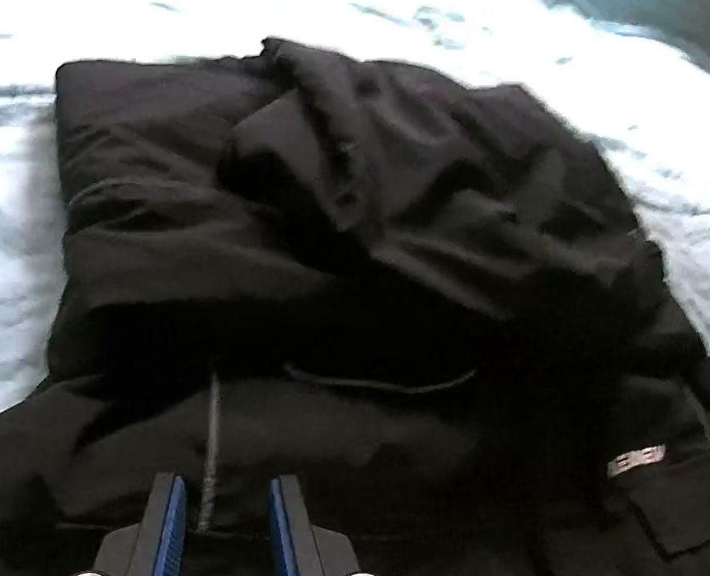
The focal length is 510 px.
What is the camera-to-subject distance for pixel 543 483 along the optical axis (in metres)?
0.22

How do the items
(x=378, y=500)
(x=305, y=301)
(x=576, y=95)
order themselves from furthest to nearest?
1. (x=576, y=95)
2. (x=305, y=301)
3. (x=378, y=500)

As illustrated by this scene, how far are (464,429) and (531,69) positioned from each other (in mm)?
598

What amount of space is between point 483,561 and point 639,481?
0.13 m

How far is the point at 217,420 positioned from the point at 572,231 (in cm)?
20.7

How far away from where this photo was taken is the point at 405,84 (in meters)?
0.30

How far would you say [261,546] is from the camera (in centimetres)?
13.8

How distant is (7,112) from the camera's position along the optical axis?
0.879 ft

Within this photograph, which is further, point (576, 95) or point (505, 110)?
point (576, 95)

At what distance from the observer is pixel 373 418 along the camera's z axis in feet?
0.64

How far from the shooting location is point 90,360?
0.17 m

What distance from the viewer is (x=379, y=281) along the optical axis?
0.699 feet

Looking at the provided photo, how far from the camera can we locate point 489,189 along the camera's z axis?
25.2 cm

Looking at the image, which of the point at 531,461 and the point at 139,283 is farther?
the point at 531,461

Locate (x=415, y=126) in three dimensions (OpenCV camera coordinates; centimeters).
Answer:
(3.6, -8.8, 26.9)

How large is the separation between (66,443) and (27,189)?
0.18 meters

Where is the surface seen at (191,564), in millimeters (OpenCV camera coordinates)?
(-45, 81, 127)

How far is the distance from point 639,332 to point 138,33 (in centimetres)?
45.8

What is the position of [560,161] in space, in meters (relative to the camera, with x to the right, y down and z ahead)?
(0.129, -0.079, 0.291)

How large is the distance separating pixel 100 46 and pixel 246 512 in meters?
0.38

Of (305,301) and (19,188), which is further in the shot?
(19,188)

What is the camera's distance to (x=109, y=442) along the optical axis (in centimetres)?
13.7

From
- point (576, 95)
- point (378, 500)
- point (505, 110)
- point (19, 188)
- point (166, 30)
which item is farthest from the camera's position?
point (576, 95)
